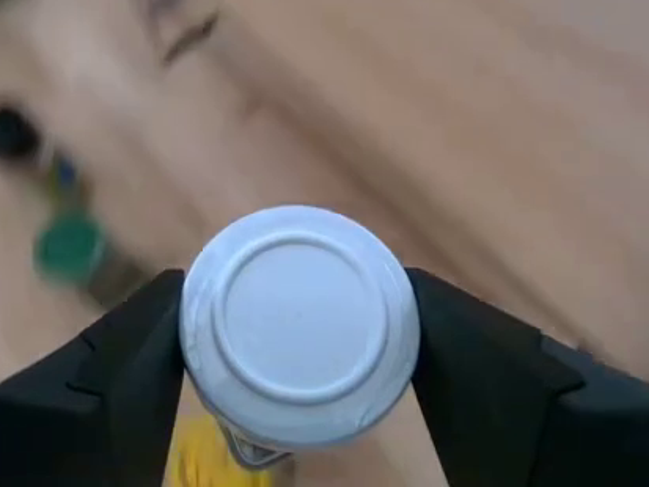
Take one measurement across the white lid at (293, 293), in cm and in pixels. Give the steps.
Physical span ≈ 4.4 cm
Endpoints: (279, 208), (319, 446)
Apparent span = √((319 − 279)² + (446 − 208)²) = 241 px
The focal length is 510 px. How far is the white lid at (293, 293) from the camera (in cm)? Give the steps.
Depth = focal length × physical span / apparent span = 510 × 4.4 / 241 = 9.3 cm
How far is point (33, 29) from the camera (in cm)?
53.3
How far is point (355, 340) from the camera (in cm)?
8.9
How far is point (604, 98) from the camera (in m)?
0.23
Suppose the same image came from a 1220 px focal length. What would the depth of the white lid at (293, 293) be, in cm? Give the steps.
Depth = focal length × physical span / apparent span = 1220 × 4.4 / 241 = 22.3 cm
